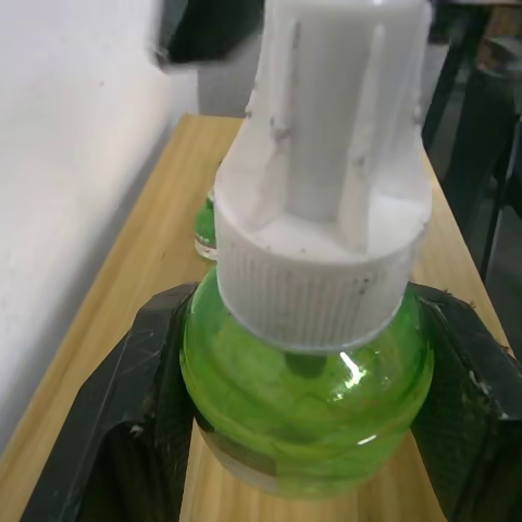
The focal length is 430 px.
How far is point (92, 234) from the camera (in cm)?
35.1
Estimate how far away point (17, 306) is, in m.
0.271
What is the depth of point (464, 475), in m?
0.063
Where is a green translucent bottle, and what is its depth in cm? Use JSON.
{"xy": [305, 424], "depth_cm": 6.2}
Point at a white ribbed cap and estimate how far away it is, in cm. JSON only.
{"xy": [324, 196], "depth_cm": 5.4}
